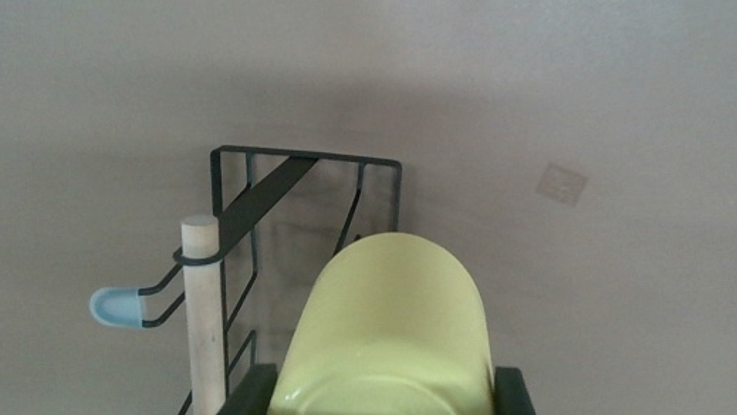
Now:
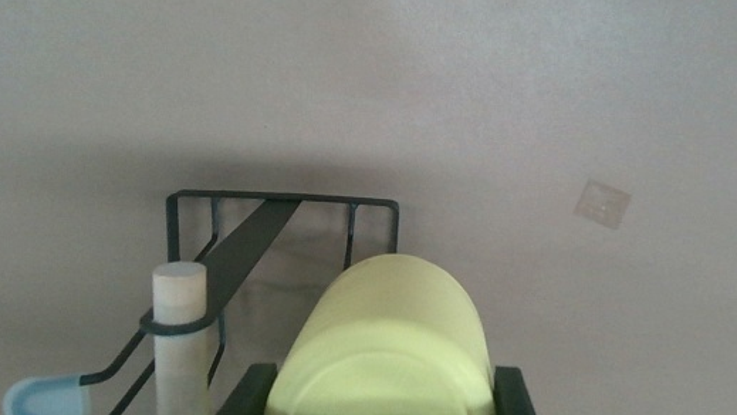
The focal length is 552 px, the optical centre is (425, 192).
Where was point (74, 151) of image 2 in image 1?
[141, 110]
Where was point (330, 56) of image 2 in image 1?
[342, 37]
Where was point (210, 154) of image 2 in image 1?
[246, 117]
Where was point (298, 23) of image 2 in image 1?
[316, 8]
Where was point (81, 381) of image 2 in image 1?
[139, 292]
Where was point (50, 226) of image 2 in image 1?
[125, 169]
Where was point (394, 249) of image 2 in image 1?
[394, 202]
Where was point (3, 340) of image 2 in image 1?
[95, 254]
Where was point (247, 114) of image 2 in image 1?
[275, 85]
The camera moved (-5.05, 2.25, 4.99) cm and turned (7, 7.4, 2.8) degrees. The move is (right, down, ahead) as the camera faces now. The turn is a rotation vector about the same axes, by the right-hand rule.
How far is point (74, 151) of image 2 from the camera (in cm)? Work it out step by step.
Same point in image 1: (141, 110)
Lens distortion: small
Corrected for the turn = (141, 110) rotated by (-7, -7.4, -2.8) degrees = (45, 191)
Disparity in y = 191 − 151 = 40 px
Pixels from centre = 191 − 192 = -1 px
Depth = (focal length × move down − pixels from centre × move ahead) / disparity = (552 × 2.25 − (-1) × 4.99) / 40 = (1242 − (-4.99)) / 40 = 1246.99 / 40 = 31.2 cm
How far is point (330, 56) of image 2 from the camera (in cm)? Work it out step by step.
Same point in image 1: (342, 37)
Lens distortion: small
Corrected for the turn = (342, 37) rotated by (-7, -7.4, -2.8) degrees = (264, 110)
Disparity in x = 264 − 330 = -66 px
Pixels from centre = 264 − 425 = -161 px
Depth = (focal length × move right − pixels from centre × move ahead) / disparity = (552 × (-5.05) − (-161) × 4.99) / (-66) = (-2787.6 − (-803.39)) / (-66) = -1984.21 / (-66) = 30.1 cm
